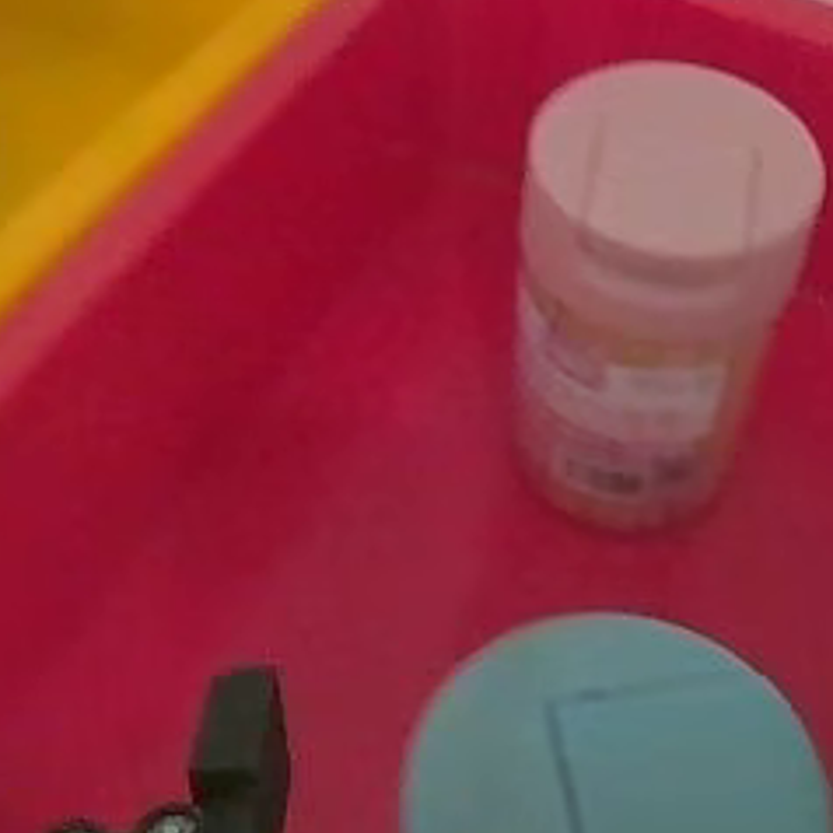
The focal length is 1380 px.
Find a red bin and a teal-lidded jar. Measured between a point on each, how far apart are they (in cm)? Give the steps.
Red bin: at (267, 435), depth: about 28.9 cm
Teal-lidded jar: at (621, 810), depth: about 15.6 cm
Gap across the image: about 7.5 cm
Depth gap = 28.9 - 15.6 = 13.3 cm
Distance = sqrt(gap across the image^2 + depth gap^2) = sqrt(7.5^2 + 13.3^2) = 15.3 cm
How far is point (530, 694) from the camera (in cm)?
16.3
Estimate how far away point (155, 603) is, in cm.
26.3
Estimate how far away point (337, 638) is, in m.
0.261
